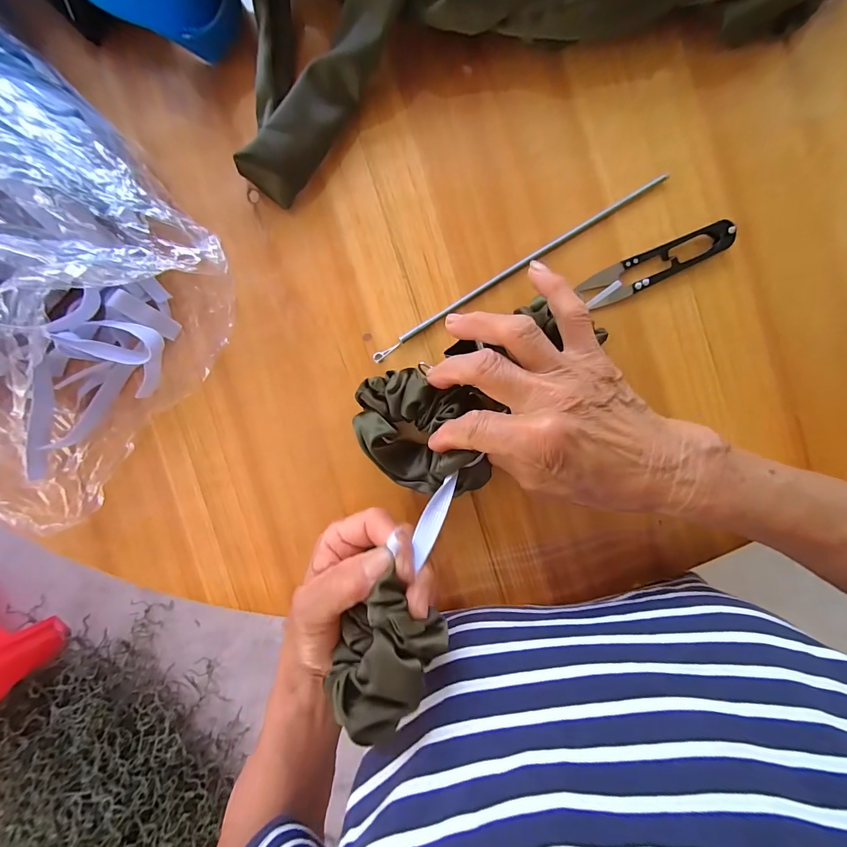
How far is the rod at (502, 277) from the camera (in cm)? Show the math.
Edge pixels: (372, 360), (666, 173)
Physical size: about 23.3 cm
Size in the image = sqrt((666 - 372)^2 + (360 - 173)^2) = 348 px
Focal length: about 380 px
Depth = focal length * physical size / size in the image = 380 * 23.3 / 348 = 25.4 cm
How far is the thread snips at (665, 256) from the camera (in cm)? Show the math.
Edge pixels: (583, 300), (736, 225)
Physical size: about 11.1 cm
Size in the image = sqrt((736 - 583)^2 + (300 - 225)^2) = 170 px
Depth = focal length * physical size / size in the image = 380 * 11.1 / 170 = 24.8 cm
